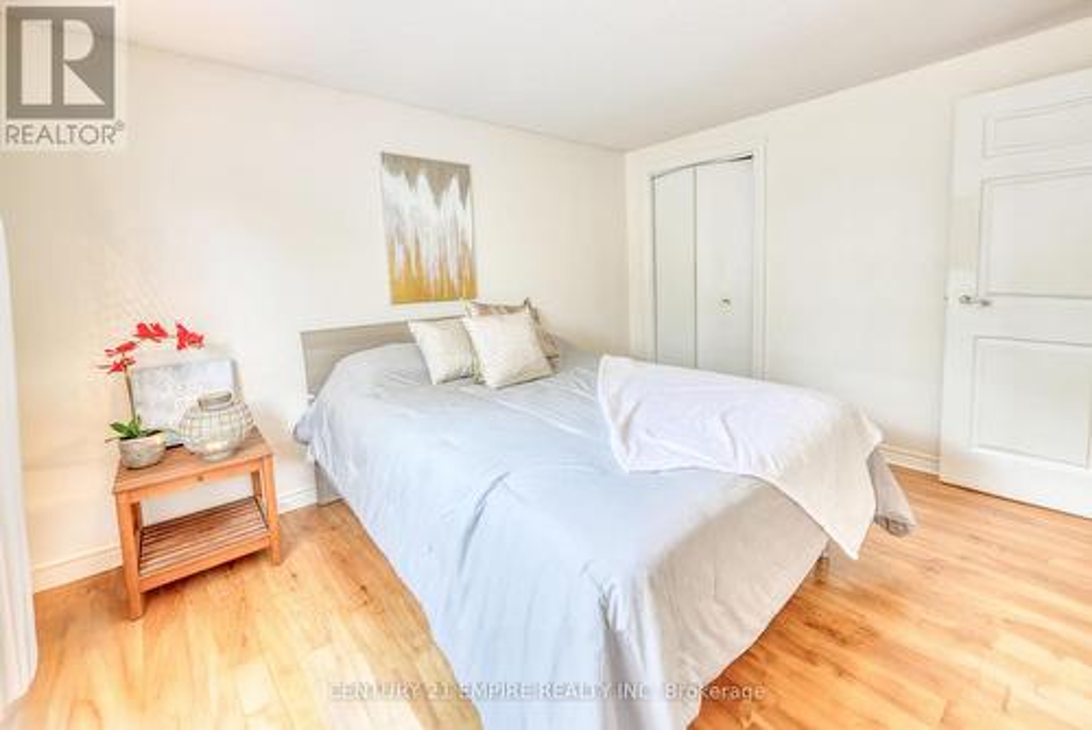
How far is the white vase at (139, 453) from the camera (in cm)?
186.6
